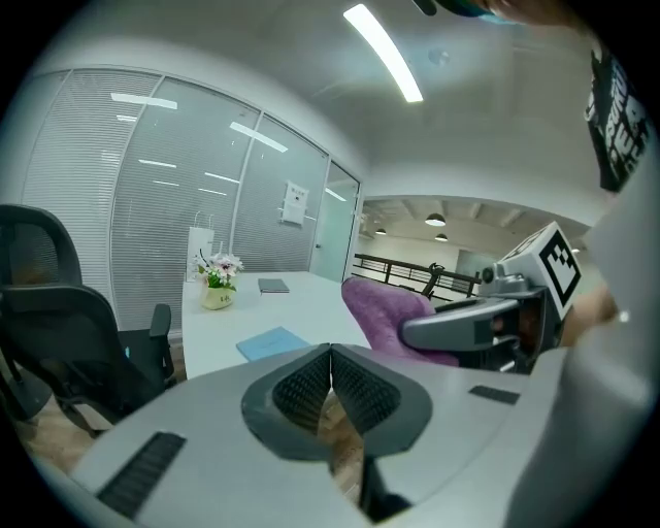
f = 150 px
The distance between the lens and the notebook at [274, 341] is 0.38 metres.
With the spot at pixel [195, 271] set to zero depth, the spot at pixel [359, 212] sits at 2.32 metres.
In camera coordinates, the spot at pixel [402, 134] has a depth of 2.33 metres.
